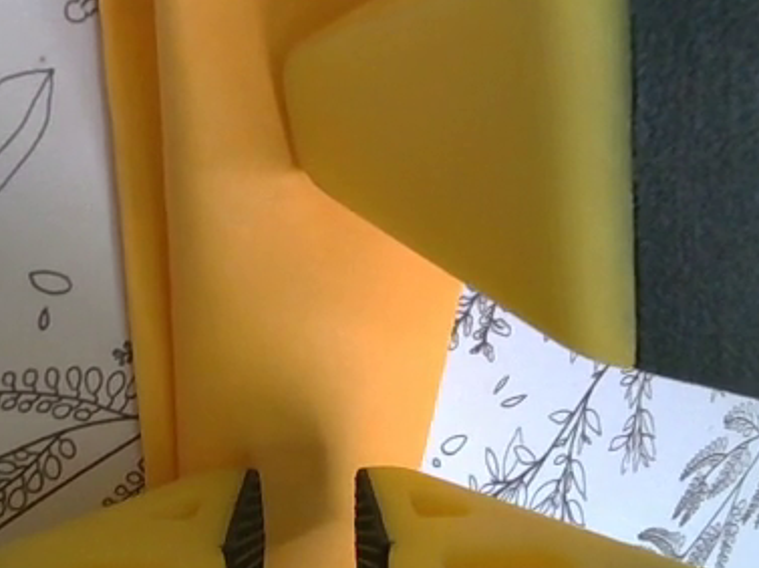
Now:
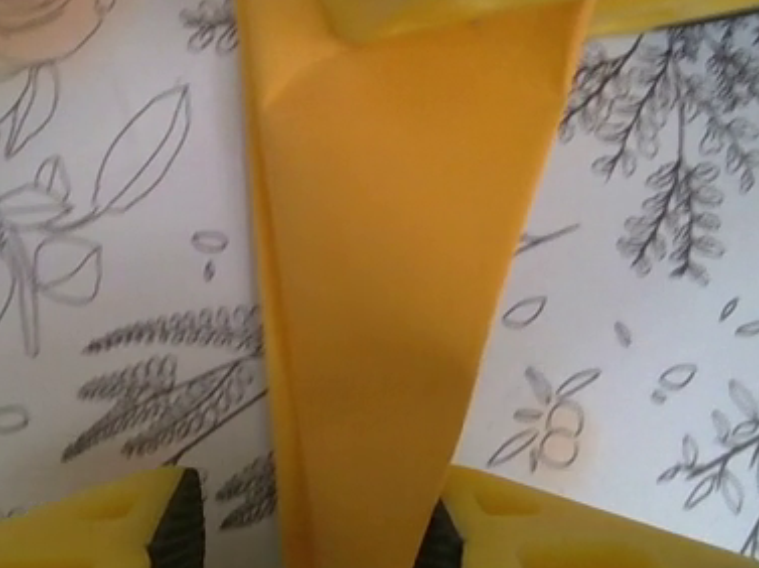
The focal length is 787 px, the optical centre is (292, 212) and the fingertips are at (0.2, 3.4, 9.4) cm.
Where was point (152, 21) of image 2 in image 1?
out of view
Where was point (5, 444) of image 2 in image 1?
out of view
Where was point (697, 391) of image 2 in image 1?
[463, 457]
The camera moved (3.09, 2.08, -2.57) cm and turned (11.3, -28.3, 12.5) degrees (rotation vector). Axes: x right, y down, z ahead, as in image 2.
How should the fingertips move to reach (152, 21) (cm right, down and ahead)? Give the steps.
Match in image 1: out of view, so can't triangulate
Depth ≈ 11.2 cm
Right of the camera = (x − centre x) × depth ÷ focal length = (152 − 292) × 11.2 ÷ 787 = -2.0 cm
Down from the camera = (y − centre y) × depth ÷ focal length = (21 − 212) × 11.2 ÷ 787 = -2.7 cm
Offset = (right, down, depth) − fingertips = (-2.0, -2.7, 11.2) − (0.2, 3.4, 9.4) = (-2.2, -6.1, 1.8) cm
Between the fingers? no
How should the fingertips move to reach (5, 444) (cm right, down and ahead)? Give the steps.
Match in image 1: out of view, so can't triangulate
Depth ≈ 10.0 cm
Right of the camera = (x − centre x) × depth ÷ focal length = (5 − 292) × 10.0 ÷ 787 = -3.6 cm
Down from the camera = (y − centre y) × depth ÷ focal length = (444 − 212) × 10.0 ÷ 787 = 2.9 cm
Offset = (right, down, depth) − fingertips = (-3.6, 2.9, 10.0) − (0.2, 3.4, 9.4) = (-3.8, -0.5, 0.6) cm
Between the fingers? maybe
